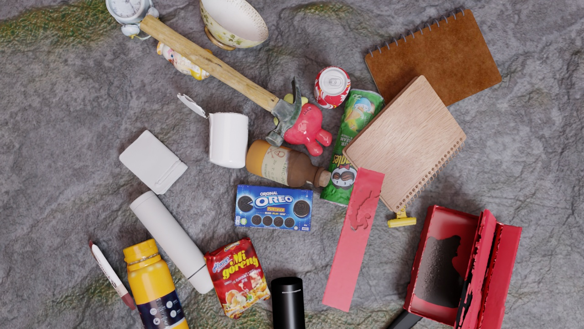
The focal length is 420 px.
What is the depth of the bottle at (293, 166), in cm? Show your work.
Edges: (246, 153), (329, 181)
True span parallel to the image plane: about 16.2 cm
Span in the image = sqrt((329 - 246)^2 + (181 - 153)^2) = 88 px
Distance from the camera = focal length * true span / span in the image = 420 * 16.2 / 88 = 77.3 cm
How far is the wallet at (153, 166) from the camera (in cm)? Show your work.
Edges: (131, 143), (174, 183)
True span parallel to the image plane: about 11.6 cm
Span in the image = sqrt((174 - 131)^2 + (183 - 143)^2) = 59 px
Distance from the camera = focal length * true span / span in the image = 420 * 11.6 / 59 = 82.6 cm
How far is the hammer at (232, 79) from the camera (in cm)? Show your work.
Edges: (145, 16), (284, 138)
True span parallel to the image plane: about 34.0 cm
Span in the image = sqrt((284 - 145)^2 + (138 - 16)^2) = 185 px
Distance from the camera = focal length * true span / span in the image = 420 * 34.0 / 185 = 77.2 cm
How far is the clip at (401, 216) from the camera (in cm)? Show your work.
Edges: (387, 222), (416, 218)
True span parallel to the image plane: about 5.7 cm
Span in the image = sqrt((416 - 387)^2 + (222 - 218)^2) = 29 px
Distance from the camera = focal length * true span / span in the image = 420 * 5.7 / 29 = 82.6 cm
